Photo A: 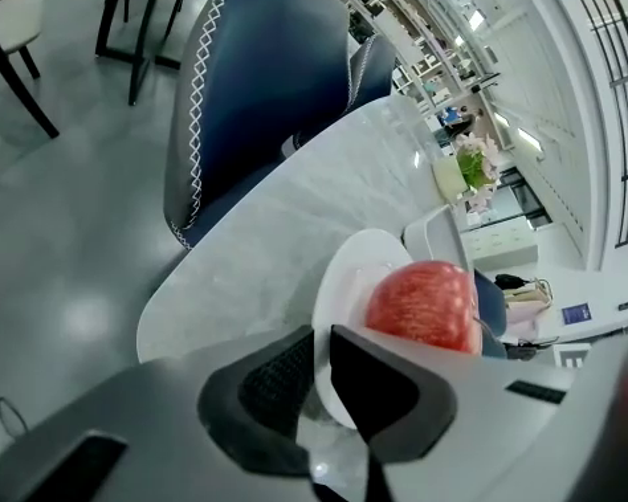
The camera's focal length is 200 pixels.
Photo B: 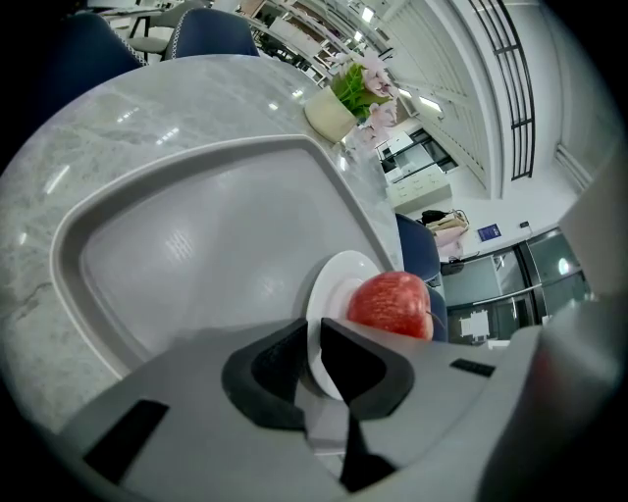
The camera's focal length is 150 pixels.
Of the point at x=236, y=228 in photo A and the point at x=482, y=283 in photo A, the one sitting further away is the point at x=482, y=283 in photo A.
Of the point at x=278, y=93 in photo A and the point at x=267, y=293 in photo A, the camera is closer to the point at x=267, y=293 in photo A.
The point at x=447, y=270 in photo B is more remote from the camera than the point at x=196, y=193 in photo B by 2.02 m.
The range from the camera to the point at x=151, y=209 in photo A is 0.76 m.
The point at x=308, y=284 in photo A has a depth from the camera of 0.15 m.
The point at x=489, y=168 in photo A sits 0.40 m from the camera.
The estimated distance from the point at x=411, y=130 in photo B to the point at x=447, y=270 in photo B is 5.34 m.
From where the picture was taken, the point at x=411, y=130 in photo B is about 4.01 m away.
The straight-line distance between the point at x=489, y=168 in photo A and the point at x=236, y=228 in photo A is 0.62 m.
